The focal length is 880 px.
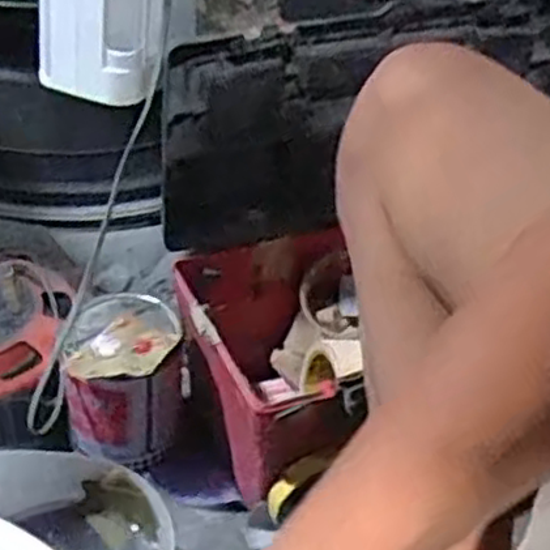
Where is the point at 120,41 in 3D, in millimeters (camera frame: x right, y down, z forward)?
(-121, -183, 680)

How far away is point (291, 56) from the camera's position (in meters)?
0.736

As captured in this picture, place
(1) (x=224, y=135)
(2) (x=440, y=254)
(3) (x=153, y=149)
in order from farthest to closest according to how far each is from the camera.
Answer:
(3) (x=153, y=149) → (1) (x=224, y=135) → (2) (x=440, y=254)

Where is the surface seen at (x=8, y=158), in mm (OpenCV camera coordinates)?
(-318, -139, 1029)

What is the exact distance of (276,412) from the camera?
26.03 inches

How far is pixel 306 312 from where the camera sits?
843mm

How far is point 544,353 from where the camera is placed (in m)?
0.359

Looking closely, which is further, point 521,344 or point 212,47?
point 212,47

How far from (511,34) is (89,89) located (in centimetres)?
39.5

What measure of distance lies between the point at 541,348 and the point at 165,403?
46.3cm

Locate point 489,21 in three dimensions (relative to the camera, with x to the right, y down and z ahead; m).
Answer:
(0.193, -0.230, 0.814)

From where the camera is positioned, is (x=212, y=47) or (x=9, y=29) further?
(x=9, y=29)

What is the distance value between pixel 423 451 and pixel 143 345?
0.395 meters

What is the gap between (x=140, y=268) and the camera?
100.5 cm

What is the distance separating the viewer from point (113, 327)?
2.424 ft

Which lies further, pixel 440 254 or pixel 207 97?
pixel 207 97

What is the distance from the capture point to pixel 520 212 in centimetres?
47.8

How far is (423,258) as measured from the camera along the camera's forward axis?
0.484m

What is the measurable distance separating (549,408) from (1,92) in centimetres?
79.8

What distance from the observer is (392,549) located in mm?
356

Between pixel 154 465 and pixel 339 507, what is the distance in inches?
17.56

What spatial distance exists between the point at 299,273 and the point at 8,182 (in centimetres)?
41.4

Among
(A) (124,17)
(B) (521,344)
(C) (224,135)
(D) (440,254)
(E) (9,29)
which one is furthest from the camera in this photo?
(E) (9,29)
